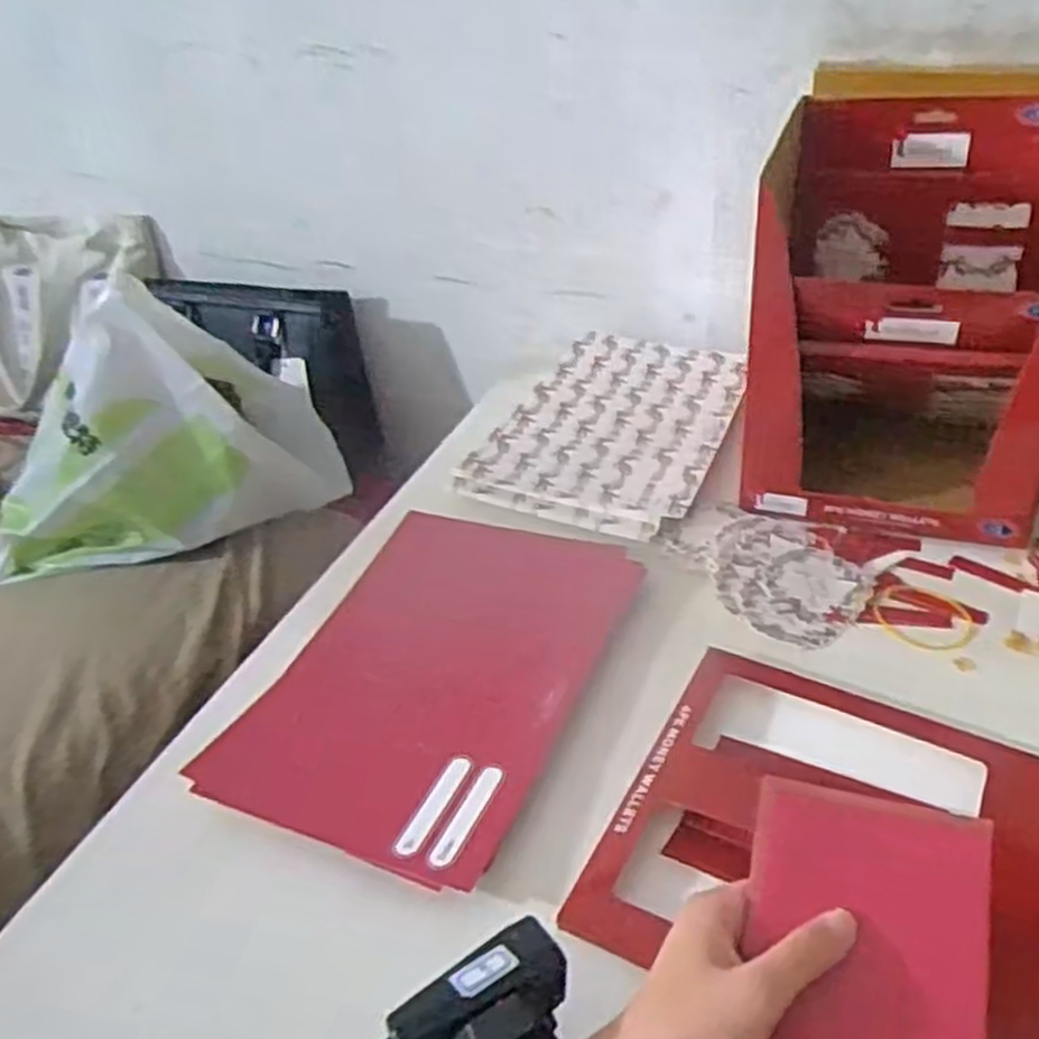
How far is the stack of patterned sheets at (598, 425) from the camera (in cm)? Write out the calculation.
Endpoints: (469, 452), (690, 511)
Actual size: about 19.6 cm
Size in pixels = sqrt((690 - 469)^2 + (511 - 452)^2) = 229 px
Focal length: about 890 px
Distance = focal length * actual size / size in pixels = 890 * 19.6 / 229 = 76.2 cm
